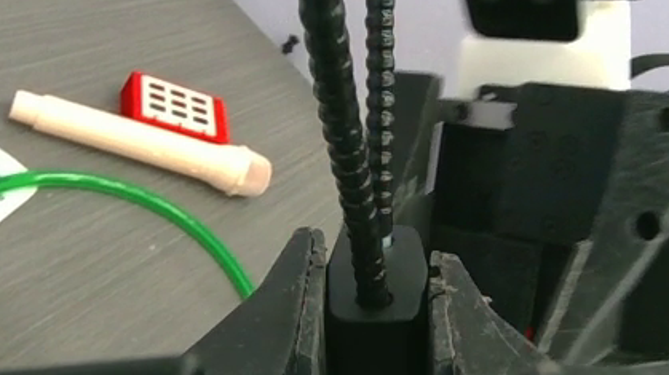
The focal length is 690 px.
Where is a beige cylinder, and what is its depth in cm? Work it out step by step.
Position in the image: (230, 166)
Edge pixels: (10, 110), (269, 179)
Span in the image = sqrt((269 - 10)**2 + (179 - 110)**2) = 268 px
Actual span ~ 23.1 cm
Distance = focal length * actual span / span in the image = 690 * 23.1 / 268 = 59.5 cm
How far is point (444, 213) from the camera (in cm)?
23.5
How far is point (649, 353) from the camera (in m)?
0.200
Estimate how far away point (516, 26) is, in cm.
23.3
